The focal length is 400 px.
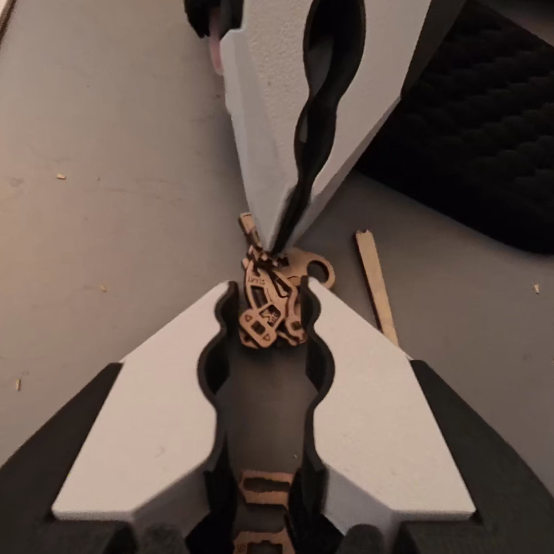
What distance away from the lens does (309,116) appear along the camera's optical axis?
0.14m

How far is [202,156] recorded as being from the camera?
0.579 ft

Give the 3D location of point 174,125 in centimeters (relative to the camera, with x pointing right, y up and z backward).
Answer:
(-4.4, 6.3, -17.8)

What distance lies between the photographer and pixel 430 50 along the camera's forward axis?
13.9cm

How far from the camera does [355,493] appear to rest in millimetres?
63

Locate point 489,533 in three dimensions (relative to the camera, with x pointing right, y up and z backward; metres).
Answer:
(0.032, -0.039, -0.057)

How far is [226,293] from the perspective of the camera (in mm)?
124

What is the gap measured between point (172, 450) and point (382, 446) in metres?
0.04

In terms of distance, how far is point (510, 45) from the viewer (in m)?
0.23

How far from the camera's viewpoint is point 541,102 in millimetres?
223

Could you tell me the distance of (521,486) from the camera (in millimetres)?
64

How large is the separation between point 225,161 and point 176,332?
0.325 feet

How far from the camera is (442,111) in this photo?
19.9cm

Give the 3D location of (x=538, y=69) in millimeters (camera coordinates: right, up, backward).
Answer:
(141, 109, -231)
